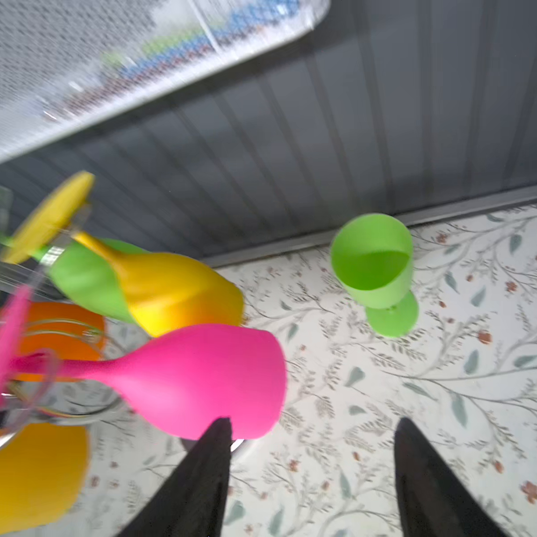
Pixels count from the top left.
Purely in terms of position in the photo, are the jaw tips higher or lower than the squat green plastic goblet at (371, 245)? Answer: lower
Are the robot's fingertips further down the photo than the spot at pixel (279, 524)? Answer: no
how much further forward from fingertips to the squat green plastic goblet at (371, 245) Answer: 26.1 centimetres
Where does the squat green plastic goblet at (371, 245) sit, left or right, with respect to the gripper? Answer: right
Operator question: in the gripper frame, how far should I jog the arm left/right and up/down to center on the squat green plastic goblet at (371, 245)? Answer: right 7.3 centimetres, down 5.5 centimetres
